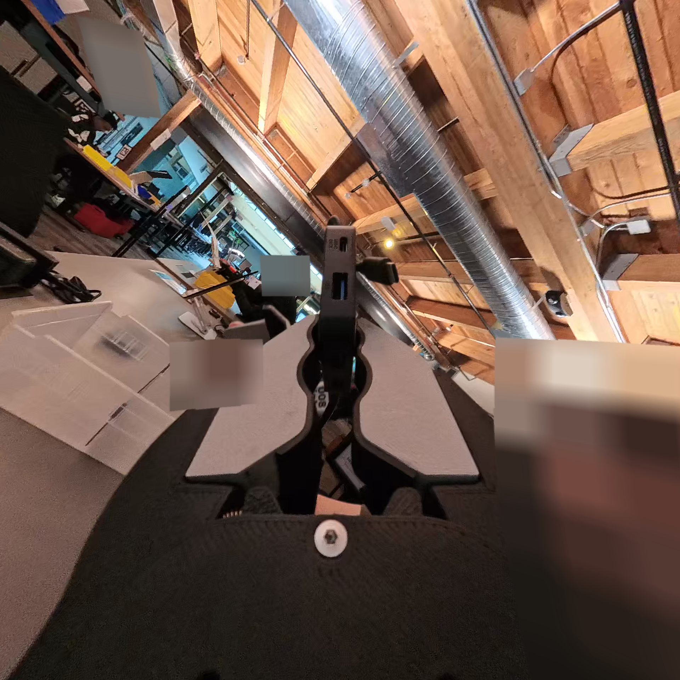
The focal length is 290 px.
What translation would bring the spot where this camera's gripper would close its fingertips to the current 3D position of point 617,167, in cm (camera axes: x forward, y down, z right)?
(199.7, -128.7, 208.0)

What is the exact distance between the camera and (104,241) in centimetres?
378.7

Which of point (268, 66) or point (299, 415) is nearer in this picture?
point (299, 415)

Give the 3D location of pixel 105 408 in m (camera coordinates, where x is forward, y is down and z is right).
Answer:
(0.344, 0.083, -0.284)

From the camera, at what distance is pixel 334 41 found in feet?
6.526

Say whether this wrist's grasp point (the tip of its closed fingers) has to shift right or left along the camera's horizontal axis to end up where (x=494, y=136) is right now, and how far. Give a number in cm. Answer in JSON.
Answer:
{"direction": "right", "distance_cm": 110.0}

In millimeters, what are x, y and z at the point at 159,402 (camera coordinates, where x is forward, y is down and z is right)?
(543, 119, -344)

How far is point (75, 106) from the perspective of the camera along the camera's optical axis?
325.1 centimetres

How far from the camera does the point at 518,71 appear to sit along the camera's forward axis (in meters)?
1.971

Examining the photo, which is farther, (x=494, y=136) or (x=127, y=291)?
(x=494, y=136)

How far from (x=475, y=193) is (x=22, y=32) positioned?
128.60 inches

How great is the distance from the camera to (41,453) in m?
0.316

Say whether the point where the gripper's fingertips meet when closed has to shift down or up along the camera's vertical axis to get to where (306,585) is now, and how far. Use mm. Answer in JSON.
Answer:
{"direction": "down", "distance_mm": 47}

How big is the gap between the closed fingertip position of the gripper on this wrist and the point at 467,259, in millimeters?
3141

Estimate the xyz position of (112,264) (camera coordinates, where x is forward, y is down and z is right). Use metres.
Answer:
(1.091, -0.289, -0.872)

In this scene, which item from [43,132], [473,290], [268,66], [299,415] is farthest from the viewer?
[473,290]

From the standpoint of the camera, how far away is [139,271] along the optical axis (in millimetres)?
1285

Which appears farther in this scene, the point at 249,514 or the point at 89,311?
the point at 89,311

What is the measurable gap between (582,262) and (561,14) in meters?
1.730

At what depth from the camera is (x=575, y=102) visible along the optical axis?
6.669 ft

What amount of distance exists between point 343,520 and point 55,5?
2.620 metres

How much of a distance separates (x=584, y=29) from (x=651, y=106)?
738mm

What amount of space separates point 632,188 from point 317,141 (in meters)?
4.420

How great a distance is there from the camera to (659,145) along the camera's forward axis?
1.522 meters

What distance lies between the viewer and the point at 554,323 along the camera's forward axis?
3.711 metres

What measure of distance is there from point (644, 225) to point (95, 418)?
343.5cm

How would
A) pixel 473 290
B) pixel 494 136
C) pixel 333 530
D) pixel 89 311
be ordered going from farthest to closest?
pixel 473 290 → pixel 494 136 → pixel 89 311 → pixel 333 530
